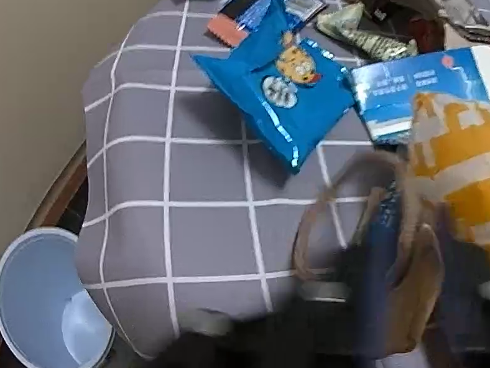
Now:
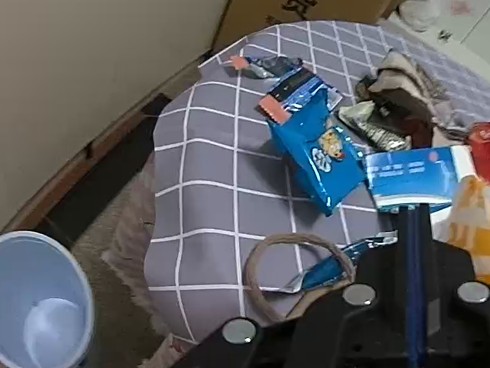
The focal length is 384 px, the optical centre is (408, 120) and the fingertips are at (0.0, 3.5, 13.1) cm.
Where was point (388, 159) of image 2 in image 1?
[384, 71]
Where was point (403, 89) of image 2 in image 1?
out of view
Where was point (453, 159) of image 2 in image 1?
[475, 64]
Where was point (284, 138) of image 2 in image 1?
[216, 73]
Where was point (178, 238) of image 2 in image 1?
[104, 218]
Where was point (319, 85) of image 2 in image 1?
out of view
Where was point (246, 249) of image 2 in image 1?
[178, 224]
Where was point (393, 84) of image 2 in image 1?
out of view
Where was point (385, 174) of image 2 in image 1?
[381, 92]
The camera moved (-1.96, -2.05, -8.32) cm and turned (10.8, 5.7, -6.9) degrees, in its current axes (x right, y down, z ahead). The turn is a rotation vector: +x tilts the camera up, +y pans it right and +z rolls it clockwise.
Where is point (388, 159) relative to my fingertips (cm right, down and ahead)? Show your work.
Same point in image 1: (384, 71)
Lens distortion: small
With the camera's turn undone = (384, 71) rotated by (-10.8, -5.7, 6.9) degrees = (347, 139)
Shift in x = 347 - 388 = -41 px
Pixels from centre = 347 - 408 = -61 px
Depth = (focal length * move right - pixels from centre * move ahead) / shift = (384 * (-1.96) - (-61) * (-8.32)) / (-41) = (-752.64 - 507.52) / (-41) = -1260.16 / (-41) = 30.7 cm
Right of the camera = (x - centre x) * depth / focal length = (388 - 408) * 30.7 / 384 = -1.6 cm
Down from the camera = (y - centre y) * depth / focal length = (159 - 120) * 30.7 / 384 = 3.1 cm
From the fingertips = (right, down, depth) - fingertips = (-1.6, 3.1, 30.7) - (0.0, 3.5, 13.1) = (-1.6, -0.4, 17.6) cm
If I closed now, would that point be between the fingertips? no
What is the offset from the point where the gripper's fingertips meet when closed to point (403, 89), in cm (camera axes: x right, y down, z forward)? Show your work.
Same point in image 1: out of view, so can't triangulate
Estimated depth: about 32.9 cm
Right of the camera = (x - centre x) * depth / focal length = (403 - 408) * 32.9 / 384 = -0.4 cm
Down from the camera = (y - centre y) * depth / focal length = (89 - 120) * 32.9 / 384 = -2.7 cm
From the fingertips = (right, down, depth) - fingertips = (-0.4, -2.7, 32.9) - (0.0, 3.5, 13.1) = (-0.4, -6.2, 19.8) cm
If I closed now, would that point be between the fingertips? no
